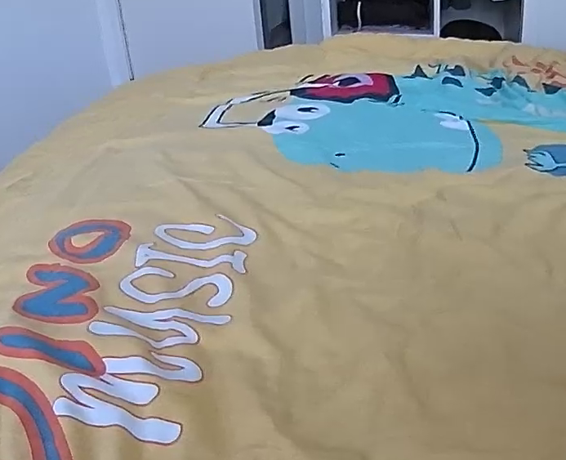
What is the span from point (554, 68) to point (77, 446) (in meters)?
1.209

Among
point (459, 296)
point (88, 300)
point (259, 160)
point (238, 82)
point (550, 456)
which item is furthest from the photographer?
point (238, 82)

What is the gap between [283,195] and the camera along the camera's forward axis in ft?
1.859

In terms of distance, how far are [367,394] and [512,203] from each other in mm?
311

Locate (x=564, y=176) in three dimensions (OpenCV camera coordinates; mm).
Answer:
(346, -83, 558)

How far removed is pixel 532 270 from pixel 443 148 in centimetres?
27.2

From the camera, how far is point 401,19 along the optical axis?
5.487 feet

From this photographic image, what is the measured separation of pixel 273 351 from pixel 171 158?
41.2 cm

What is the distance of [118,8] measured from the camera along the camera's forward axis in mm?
2243

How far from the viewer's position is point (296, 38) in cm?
207.4

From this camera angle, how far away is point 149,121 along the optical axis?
0.893 metres

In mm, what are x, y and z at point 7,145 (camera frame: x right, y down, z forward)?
(-1084, -389, 1772)

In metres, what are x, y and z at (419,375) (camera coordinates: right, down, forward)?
(0.094, 0.098, 0.325)

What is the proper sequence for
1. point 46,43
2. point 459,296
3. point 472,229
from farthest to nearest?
1. point 46,43
2. point 472,229
3. point 459,296

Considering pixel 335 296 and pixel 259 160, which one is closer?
pixel 335 296

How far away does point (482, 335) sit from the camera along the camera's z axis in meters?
0.354

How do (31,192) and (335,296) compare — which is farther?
(31,192)

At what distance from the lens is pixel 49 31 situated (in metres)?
1.940

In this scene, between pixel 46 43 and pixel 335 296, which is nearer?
pixel 335 296

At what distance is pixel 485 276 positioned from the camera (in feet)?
1.356

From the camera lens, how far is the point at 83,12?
7.055 feet

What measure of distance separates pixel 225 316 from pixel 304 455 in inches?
5.82

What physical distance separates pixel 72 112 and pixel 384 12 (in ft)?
4.619
